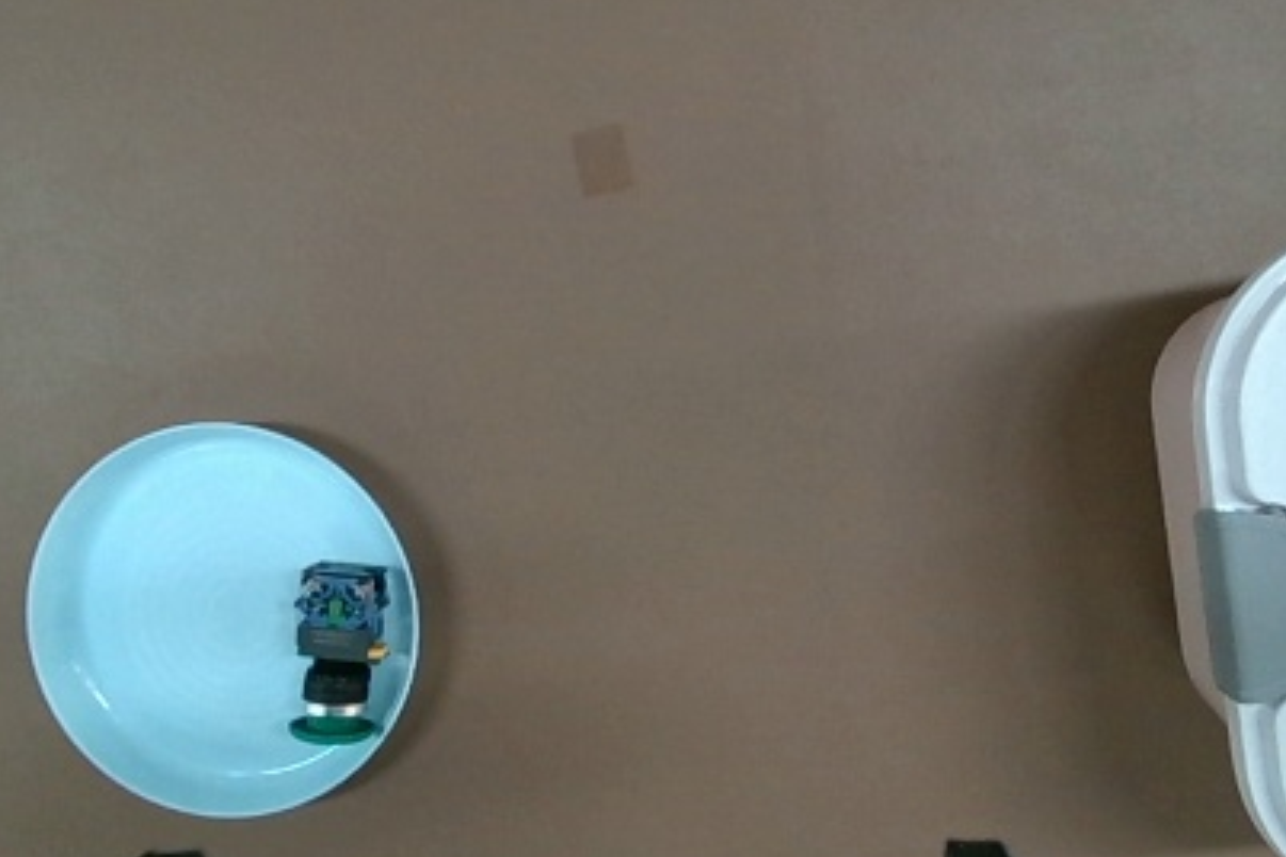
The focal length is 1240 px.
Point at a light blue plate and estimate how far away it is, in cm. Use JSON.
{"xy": [142, 612], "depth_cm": 58.8}
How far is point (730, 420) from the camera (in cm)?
56.7
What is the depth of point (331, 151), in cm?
56.9
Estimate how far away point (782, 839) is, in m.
0.578
